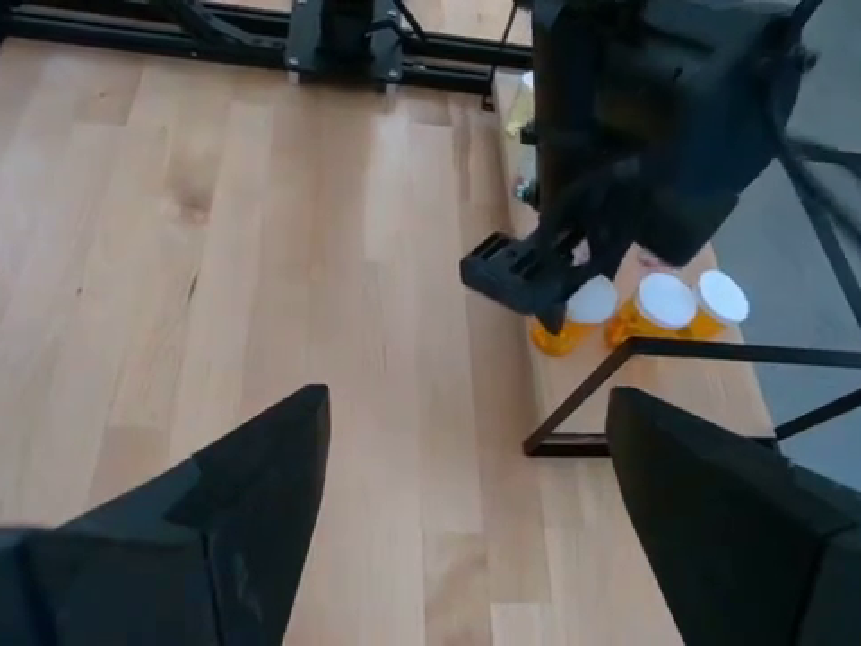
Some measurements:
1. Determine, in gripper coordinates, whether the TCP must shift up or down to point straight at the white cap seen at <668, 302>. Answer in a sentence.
Go down.
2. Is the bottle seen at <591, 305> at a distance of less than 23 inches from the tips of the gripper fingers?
yes
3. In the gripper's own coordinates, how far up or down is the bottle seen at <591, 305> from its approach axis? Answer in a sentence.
It's 3.1 inches down.
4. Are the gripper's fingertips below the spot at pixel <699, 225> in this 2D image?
Yes.
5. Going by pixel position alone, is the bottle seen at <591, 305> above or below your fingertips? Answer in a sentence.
In the photo, the bottle seen at <591, 305> is above the fingertips.
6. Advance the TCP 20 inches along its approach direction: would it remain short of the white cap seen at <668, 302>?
no
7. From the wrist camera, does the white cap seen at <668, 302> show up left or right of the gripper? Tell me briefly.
Right, judging by the image.
